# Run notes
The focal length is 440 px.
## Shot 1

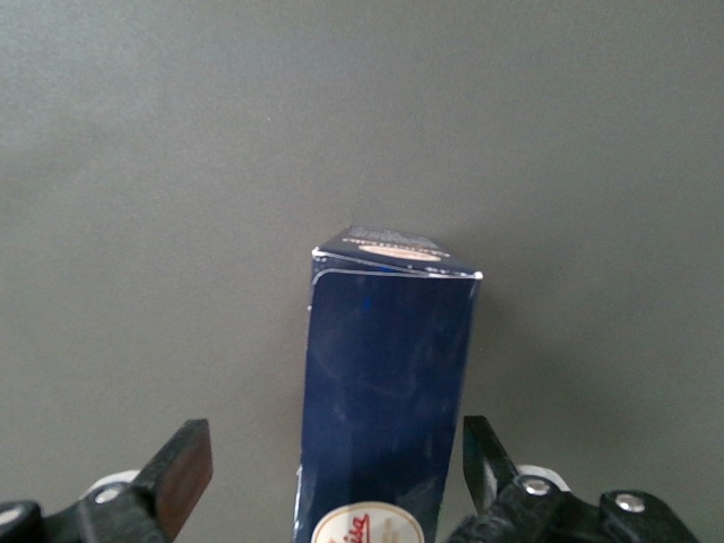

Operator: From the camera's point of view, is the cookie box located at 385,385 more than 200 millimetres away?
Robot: no
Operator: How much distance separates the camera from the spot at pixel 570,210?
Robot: 222 millimetres
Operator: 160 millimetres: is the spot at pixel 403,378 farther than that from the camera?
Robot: no
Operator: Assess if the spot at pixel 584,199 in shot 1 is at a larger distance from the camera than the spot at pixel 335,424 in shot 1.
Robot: yes
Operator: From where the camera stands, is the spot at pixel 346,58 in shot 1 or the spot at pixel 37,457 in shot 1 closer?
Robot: the spot at pixel 346,58 in shot 1
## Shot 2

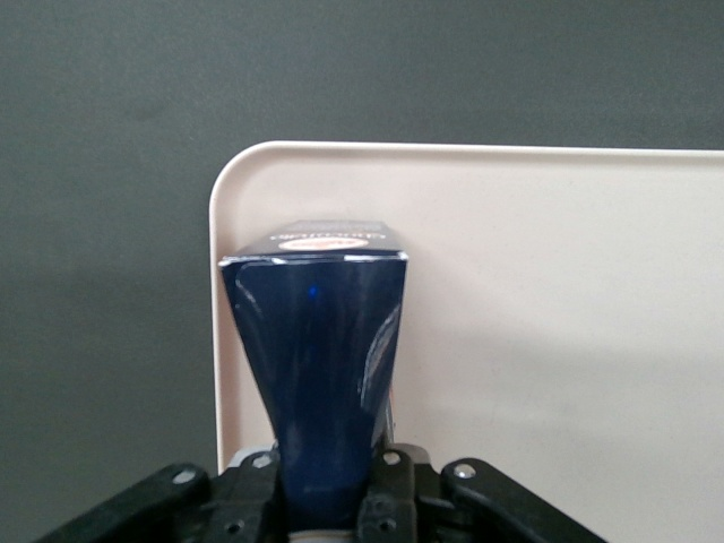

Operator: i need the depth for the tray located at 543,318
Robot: 235 millimetres
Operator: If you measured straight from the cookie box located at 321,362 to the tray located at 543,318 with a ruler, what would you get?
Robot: 167 millimetres
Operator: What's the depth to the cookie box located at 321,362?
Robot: 106 millimetres
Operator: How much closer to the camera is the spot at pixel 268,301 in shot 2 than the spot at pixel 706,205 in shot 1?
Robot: 116 millimetres
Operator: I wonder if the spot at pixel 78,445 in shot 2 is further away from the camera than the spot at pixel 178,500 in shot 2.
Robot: yes
